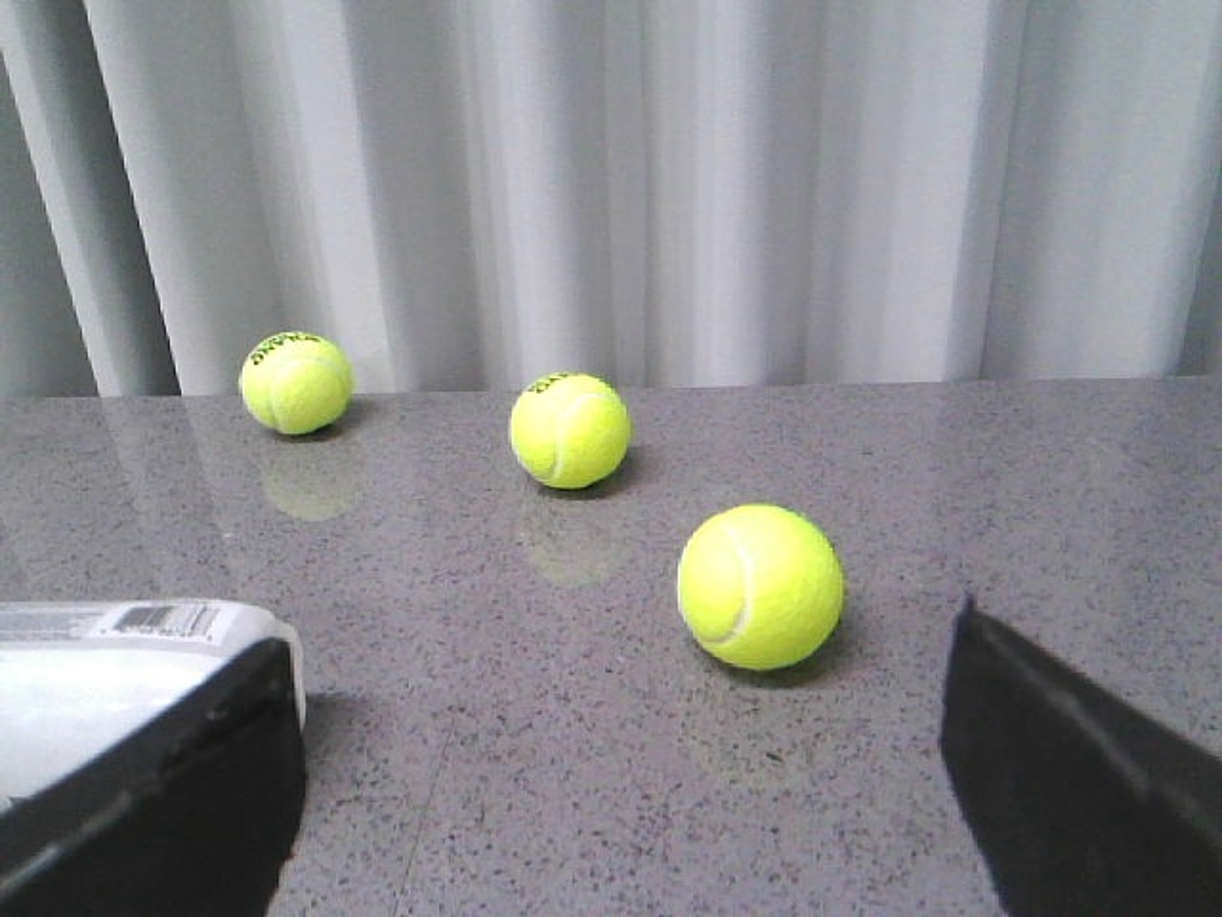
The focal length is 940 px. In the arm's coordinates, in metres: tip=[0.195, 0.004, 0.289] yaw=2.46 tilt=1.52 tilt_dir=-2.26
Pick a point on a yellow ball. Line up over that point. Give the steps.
Yellow ball: pixel (760, 577)
Going straight down, the gripper lands: below the image
Gap right in the image ~ 0.052 m
Gap up in the image ~ 0.219 m
Image right, in the arm's axes = (cos(yaw), sin(yaw)) = (cos(2.46), sin(2.46)) = (-0.777, 0.630)
Image up, in the arm's axes = (-sin(yaw), cos(yaw)) = (-0.630, -0.777)
Move = gap right * image right + gap up * image up = 0.052 * (-0.777, 0.630) + 0.219 * (-0.630, -0.777) = (-0.178, -0.137) m
Goal = tip + move = (0.195, 0.004) + (-0.178, -0.137) = (0.017, -0.133) m
Length of the move = sqrt((-0.178)**2 + (-0.137)**2) = 0.225 m
Lined up before the move (within 0.02 m)? 0.225 >= 0.02, so no
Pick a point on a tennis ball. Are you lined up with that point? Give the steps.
Tennis ball: pixel (569, 425)
Going straight down, the gripper lands: below the image
Gap right in the image ~ -0.029 m
Gap up in the image ~ 0.380 m
Image right, in the arm's axes = (cos(yaw), sin(yaw)) = (cos(2.46), sin(2.46)) = (-0.777, 0.630)
Image up, in the arm's axes = (-sin(yaw), cos(yaw)) = (-0.630, -0.777)
Move = gap right * image right + gap up * image up = -0.029 * (-0.777, 0.630) + 0.380 * (-0.630, -0.777) = (-0.217, -0.314) m
Goal = tip + move = (0.195, 0.004) + (-0.217, -0.314) = (-0.022, -0.310) m
Length of the move = sqrt((-0.217)**2 + (-0.314)**2) = 0.382 m
Lined up (within 0.02 m)? 0.382 >= 0.02, so no
